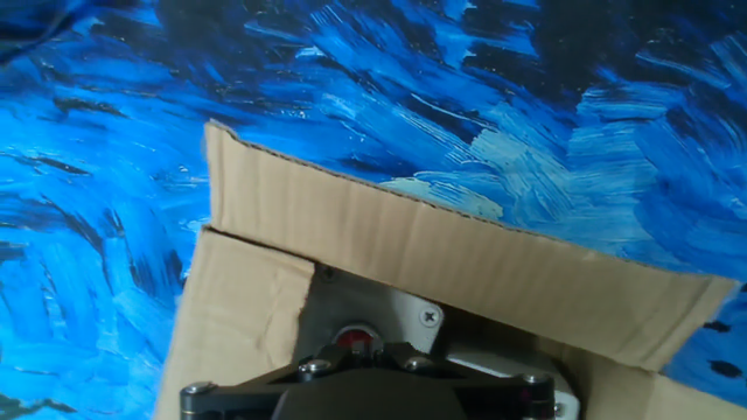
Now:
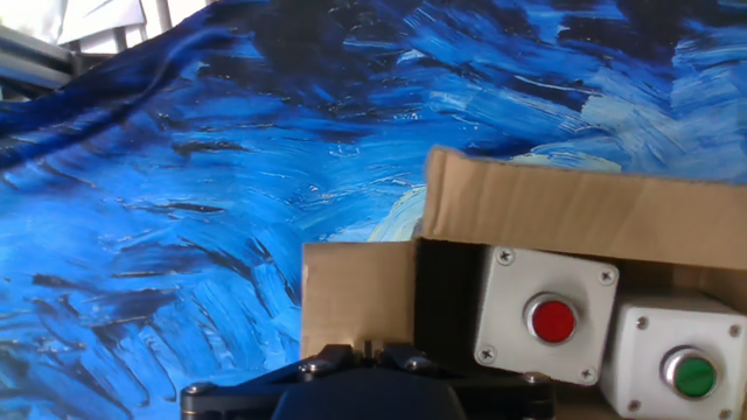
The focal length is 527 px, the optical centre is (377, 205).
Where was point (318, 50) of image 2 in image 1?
[217, 28]
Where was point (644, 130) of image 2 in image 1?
[534, 174]
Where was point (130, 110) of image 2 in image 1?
[15, 54]
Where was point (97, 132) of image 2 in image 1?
out of view
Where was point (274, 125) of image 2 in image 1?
[158, 96]
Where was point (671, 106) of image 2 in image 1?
[567, 155]
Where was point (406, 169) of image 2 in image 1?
hidden
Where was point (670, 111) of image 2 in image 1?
[565, 160]
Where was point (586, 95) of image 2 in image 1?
[480, 127]
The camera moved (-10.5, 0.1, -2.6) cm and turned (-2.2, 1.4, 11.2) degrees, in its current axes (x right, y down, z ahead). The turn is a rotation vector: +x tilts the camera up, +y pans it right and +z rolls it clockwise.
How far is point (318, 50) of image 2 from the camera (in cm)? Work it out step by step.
Same point in image 1: (217, 28)
Lens distortion: small
Corrected for the turn = (217, 28) rotated by (2.2, -1.4, -11.2) degrees = (167, 40)
Parallax in x = 167 - 318 = -151 px
Pixels from centre = 167 - 377 = -210 px
Depth = (focal length * move right - pixels from centre * move ahead) / parallax = (527 * (-10.5) - (-210) * (-2.6)) / (-151) = (-5533.5 - 546) / (-151) = -6079.5 / (-151) = 40.3 cm
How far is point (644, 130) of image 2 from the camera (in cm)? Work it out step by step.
Same point in image 1: (534, 174)
Lens distortion: small
Corrected for the turn = (534, 174) rotated by (2.2, -1.4, -11.2) degrees = (510, 125)
Parallax in x = 510 - 644 = -134 px
Pixels from centre = 510 - 377 = 133 px
Depth = (focal length * move right - pixels from centre * move ahead) / parallax = (527 * (-10.5) - 133 * (-2.6)) / (-134) = (-5533.5 - (-345.8)) / (-134) = -5187.7 / (-134) = 38.7 cm
